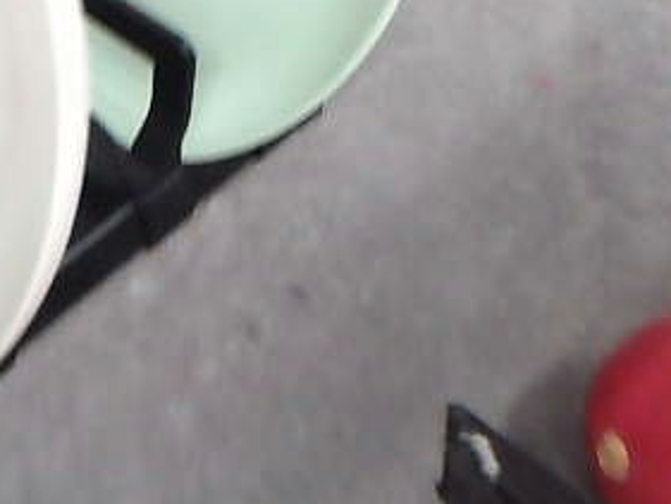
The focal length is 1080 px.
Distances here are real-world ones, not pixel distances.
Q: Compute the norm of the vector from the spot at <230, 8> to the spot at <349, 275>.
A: 11.2 cm
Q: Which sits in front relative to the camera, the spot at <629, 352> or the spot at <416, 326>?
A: the spot at <629, 352>
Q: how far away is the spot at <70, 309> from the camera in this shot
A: 38.0 cm
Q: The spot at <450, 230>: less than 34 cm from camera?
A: no
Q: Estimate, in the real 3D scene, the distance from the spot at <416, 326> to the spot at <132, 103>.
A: 13.6 cm
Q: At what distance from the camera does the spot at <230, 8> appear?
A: 41.1 cm
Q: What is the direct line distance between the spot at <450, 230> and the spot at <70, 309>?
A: 14.8 cm
